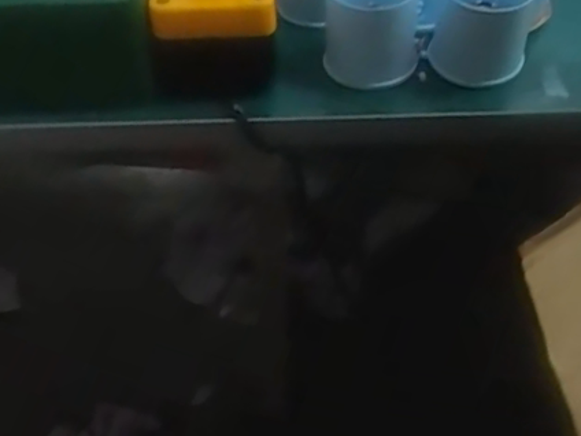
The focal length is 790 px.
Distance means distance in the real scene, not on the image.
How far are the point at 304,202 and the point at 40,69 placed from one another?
947 mm

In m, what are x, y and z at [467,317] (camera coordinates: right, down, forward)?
(0.273, 0.153, 1.215)

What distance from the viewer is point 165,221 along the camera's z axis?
149.1 cm

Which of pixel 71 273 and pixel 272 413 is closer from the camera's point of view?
pixel 272 413

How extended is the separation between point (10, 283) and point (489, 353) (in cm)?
76.7

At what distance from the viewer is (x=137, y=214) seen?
59.71 inches

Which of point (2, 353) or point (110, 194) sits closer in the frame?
point (2, 353)

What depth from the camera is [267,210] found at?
1.388 meters

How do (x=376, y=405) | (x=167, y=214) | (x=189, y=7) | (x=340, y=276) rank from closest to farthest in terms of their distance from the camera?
(x=189, y=7) < (x=376, y=405) < (x=340, y=276) < (x=167, y=214)

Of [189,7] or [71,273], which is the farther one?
[71,273]

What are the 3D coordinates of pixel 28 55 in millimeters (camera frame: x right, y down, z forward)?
(-141, -87, 425)

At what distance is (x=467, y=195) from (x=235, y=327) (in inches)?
16.77

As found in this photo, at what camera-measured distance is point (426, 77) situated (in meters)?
0.463

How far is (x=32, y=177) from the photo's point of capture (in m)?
1.569

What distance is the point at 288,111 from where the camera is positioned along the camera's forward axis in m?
0.440

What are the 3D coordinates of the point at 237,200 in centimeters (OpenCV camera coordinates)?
(-9.4, -3.0, 139.9)

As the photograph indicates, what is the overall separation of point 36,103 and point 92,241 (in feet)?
3.822

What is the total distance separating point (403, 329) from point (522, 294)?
192 millimetres

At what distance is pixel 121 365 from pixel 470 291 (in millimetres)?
550

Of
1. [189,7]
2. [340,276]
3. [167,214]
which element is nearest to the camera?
[189,7]

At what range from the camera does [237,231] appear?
142.9cm

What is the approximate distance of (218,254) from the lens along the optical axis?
146.7 centimetres

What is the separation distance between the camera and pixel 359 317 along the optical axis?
129.5 centimetres
